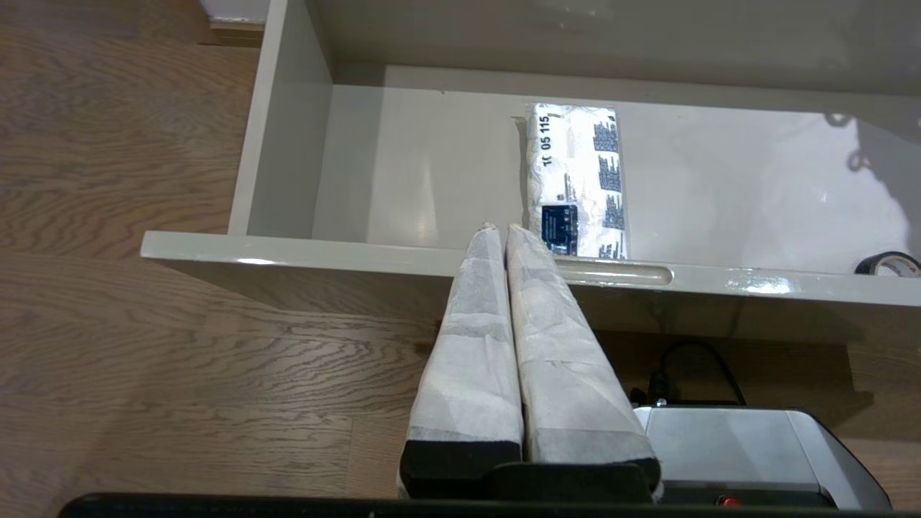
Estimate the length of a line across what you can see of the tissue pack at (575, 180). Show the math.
Physical span ≈ 10.1 cm
Opposite edges: (527, 183), (622, 179)
Span in pixels = √((622 - 527)² + (183 - 179)²) = 95 px
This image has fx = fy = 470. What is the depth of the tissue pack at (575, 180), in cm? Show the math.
Distance from the camera = focal length · physical span / span in pixels = 470 · 10.1 / 95 = 50.0 cm
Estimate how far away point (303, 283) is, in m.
0.356
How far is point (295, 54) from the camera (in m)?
0.435
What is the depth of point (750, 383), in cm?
86.8
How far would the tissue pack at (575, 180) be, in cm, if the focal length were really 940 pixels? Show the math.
Distance from the camera = focal length · physical span / span in pixels = 940 · 10.1 / 95 = 99.9 cm
